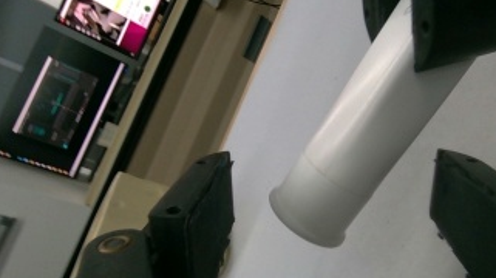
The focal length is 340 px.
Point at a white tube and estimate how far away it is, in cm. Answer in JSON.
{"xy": [391, 99], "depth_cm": 8.4}
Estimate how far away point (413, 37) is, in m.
0.078
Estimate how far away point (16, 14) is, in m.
1.516
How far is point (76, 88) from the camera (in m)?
1.533
